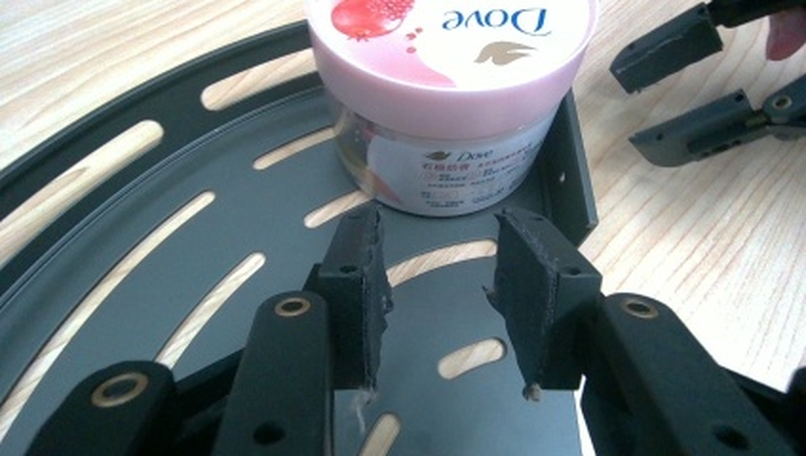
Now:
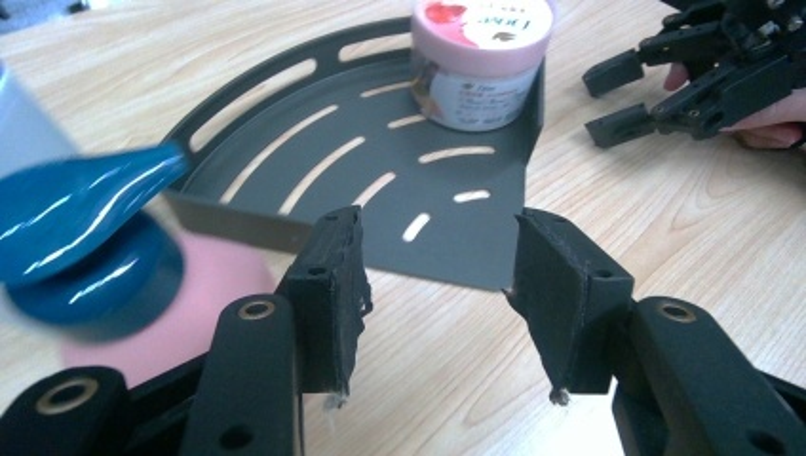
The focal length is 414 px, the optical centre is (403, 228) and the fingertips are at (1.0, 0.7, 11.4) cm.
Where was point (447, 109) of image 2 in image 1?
[405, 190]
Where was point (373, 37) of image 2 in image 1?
[258, 63]
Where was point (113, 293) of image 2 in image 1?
out of view
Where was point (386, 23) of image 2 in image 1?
[275, 37]
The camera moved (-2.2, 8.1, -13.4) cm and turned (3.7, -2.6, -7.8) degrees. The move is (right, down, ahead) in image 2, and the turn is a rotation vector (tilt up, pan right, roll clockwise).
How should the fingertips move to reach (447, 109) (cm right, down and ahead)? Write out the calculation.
Match in image 1: (405, 190)
Lens distortion: small
Without the rotation = (405, 190) rotated by (-3.7, 2.6, 7.8) degrees = (427, 219)
Shift in y = 219 - 109 = 110 px
Pixels from centre = 219 - 228 = -9 px
Depth = (focal length * move down - pixels from centre * move ahead) / shift = (414 * 8.1 - (-9) * (-13.4)) / 110 = (3353.4 - 120.6) / 110 = 3232.8 / 110 = 29.4 cm
Right of the camera = (x - centre x) * depth / focal length = (447 - 403) * 29.4 / 414 = 3.1 cm
Down from the camera = (y - centre y) * depth / focal length = (109 - 228) * 29.4 / 414 = -8.5 cm
From the fingertips = (right, down, depth) - fingertips = (3.1, -8.5, 29.4) - (1.0, 0.7, 11.4) = (2.1, -9.2, 18.0) cm
Would the fingertips close on that exact spot? no
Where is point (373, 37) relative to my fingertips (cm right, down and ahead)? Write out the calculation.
Match in image 1: (258, 63)
Lens distortion: small
Without the rotation = (258, 63) rotated by (-3.7, 2.6, 7.8) degrees = (303, 79)
Shift in x = 303 - 373 = -70 px
Pixels from centre = 303 - 403 = -100 px
Depth = (focal length * move right - pixels from centre * move ahead) / shift = (414 * (-2.2) - (-100) * (-13.4)) / (-70) = (-910.8 - 1340) / (-70) = -2250.8 / (-70) = 32.2 cm
Right of the camera = (x - centre x) * depth / focal length = (373 - 403) * 32.2 / 414 = -2.3 cm
Down from the camera = (y - centre y) * depth / focal length = (37 - 228) * 32.2 / 414 = -14.9 cm
From the fingertips = (right, down, depth) - fingertips = (-2.3, -14.9, 32.2) - (1.0, 0.7, 11.4) = (-3.3, -15.6, 20.8) cm
Would the fingertips close on that exact spot? no
